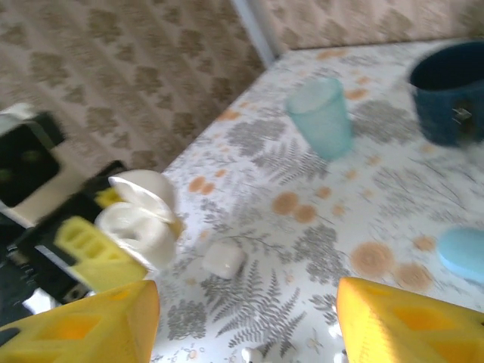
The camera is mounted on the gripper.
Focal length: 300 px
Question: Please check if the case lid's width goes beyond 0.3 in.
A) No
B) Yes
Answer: B

